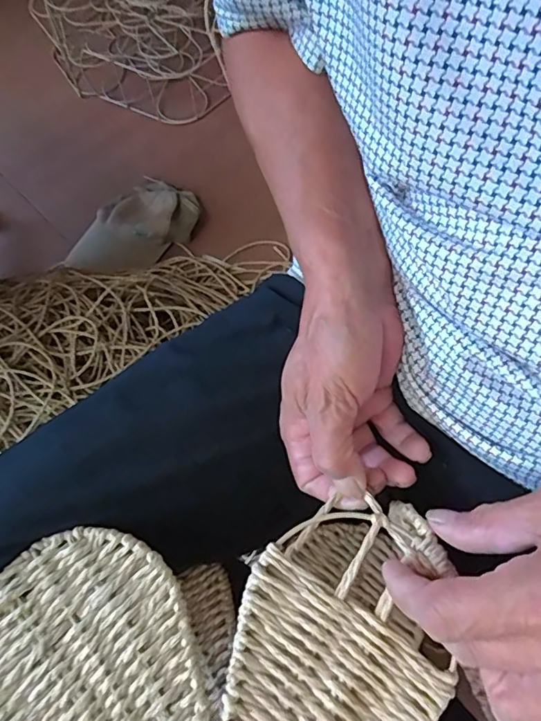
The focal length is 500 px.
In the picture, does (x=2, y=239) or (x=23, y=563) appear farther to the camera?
(x=2, y=239)

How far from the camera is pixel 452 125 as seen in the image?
0.723 ft

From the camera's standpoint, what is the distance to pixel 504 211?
0.227m

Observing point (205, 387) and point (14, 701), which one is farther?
point (205, 387)

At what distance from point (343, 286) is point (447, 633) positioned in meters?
0.180

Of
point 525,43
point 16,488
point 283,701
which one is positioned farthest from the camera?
point 16,488

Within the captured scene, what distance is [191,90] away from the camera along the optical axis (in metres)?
1.087

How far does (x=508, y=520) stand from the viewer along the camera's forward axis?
241 millimetres

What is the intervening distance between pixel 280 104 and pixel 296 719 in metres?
0.370

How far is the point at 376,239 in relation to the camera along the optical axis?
12.63 inches

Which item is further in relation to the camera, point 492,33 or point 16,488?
point 16,488

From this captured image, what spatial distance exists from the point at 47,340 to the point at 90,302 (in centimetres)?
9.5

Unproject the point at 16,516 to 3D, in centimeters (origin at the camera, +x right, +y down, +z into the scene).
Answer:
(-14.4, 8.8, 28.3)

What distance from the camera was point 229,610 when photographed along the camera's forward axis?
367 millimetres

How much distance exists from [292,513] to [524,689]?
191 mm

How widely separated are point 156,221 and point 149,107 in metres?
0.370

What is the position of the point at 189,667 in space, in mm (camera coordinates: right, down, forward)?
(-42, 159, 260)

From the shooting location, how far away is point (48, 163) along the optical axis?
1091 mm

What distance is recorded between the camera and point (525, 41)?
192mm

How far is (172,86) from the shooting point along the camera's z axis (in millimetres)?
1128

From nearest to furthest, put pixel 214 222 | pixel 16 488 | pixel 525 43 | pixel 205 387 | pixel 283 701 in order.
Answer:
1. pixel 525 43
2. pixel 283 701
3. pixel 16 488
4. pixel 205 387
5. pixel 214 222

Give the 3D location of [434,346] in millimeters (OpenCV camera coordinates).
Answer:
(96, -8, 292)

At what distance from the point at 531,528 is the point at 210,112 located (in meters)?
1.099
